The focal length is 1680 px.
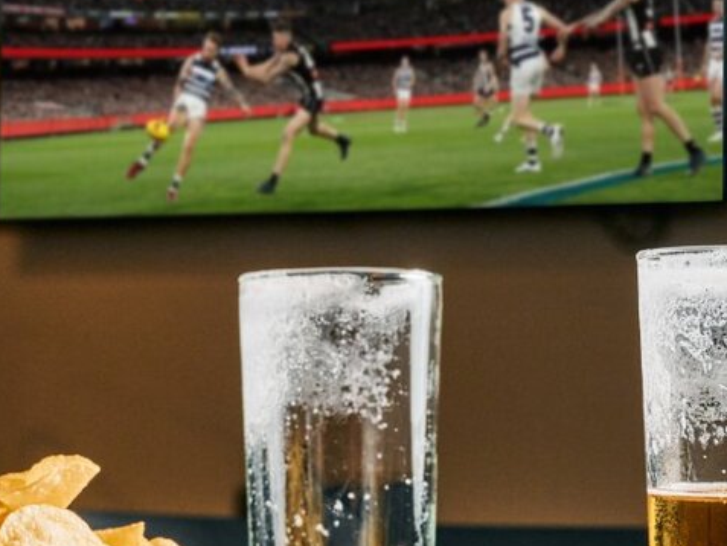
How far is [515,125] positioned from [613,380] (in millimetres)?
498

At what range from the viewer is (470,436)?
3165 millimetres

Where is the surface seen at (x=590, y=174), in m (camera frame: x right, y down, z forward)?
(0.41, -0.18, 3.07)

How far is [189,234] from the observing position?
3.32 m

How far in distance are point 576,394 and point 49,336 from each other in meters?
1.08

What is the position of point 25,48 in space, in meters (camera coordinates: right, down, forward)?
(-0.69, -0.46, 3.37)

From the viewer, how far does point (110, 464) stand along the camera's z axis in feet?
11.0

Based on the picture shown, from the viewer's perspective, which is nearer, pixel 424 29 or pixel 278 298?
pixel 278 298

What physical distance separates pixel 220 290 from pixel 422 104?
547 millimetres

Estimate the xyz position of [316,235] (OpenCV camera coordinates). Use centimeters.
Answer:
(-9, -7, 325)

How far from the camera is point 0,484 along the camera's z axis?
0.95 metres

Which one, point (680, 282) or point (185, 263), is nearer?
point (680, 282)

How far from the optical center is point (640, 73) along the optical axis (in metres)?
3.05

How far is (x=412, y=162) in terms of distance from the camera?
124 inches

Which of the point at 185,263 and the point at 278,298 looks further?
the point at 185,263

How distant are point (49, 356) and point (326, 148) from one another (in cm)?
73

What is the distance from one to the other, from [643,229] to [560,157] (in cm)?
20

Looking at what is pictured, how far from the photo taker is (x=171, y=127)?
3304 mm

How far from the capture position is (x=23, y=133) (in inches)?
133

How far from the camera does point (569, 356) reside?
312 cm

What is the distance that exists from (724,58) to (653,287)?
2.33 m
